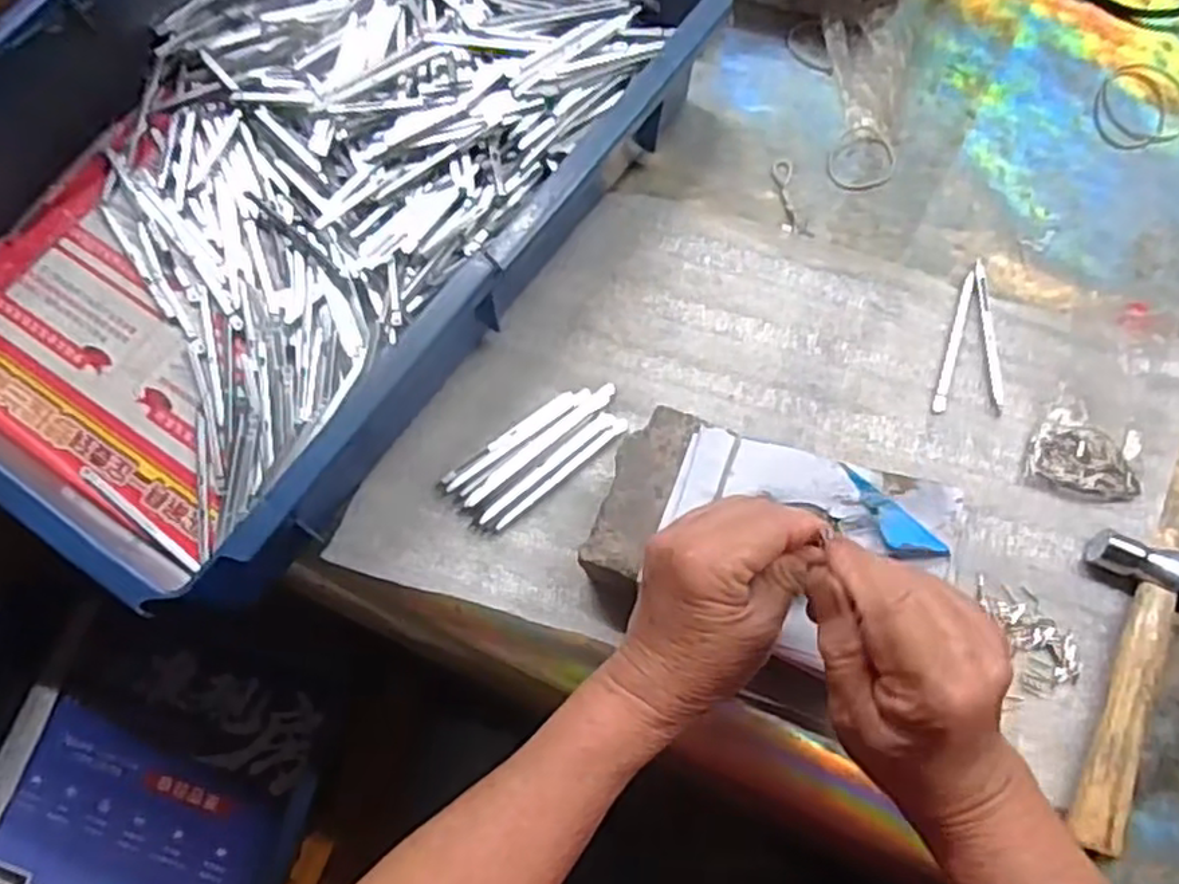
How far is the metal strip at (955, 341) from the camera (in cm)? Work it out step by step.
Edge pixels: (971, 268), (937, 415)
True size ~ 8.4 cm
Apparent size = sqrt((971 - 937)**2 + (415 - 268)**2) = 151 px
Focal length ~ 830 px
Distance = focal length * true size / apparent size = 830 * 8.4 / 151 = 46.2 cm
